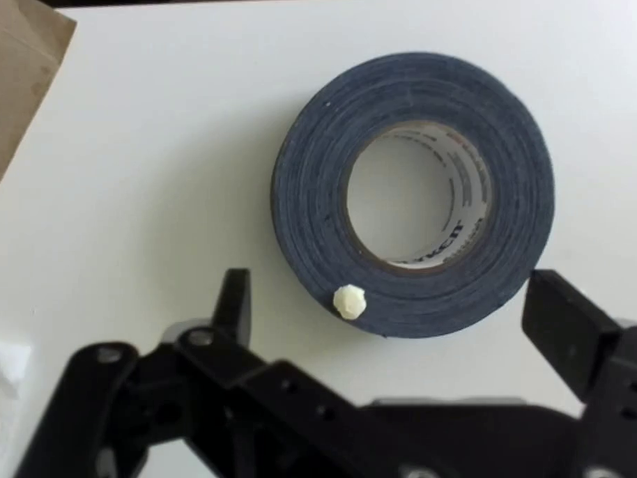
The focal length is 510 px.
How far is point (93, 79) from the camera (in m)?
0.302
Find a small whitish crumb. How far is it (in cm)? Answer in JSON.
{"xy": [350, 302], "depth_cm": 26.1}
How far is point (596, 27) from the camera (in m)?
0.327
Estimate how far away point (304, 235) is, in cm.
26.9
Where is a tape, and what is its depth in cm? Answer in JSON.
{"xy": [421, 99], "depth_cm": 27.4}
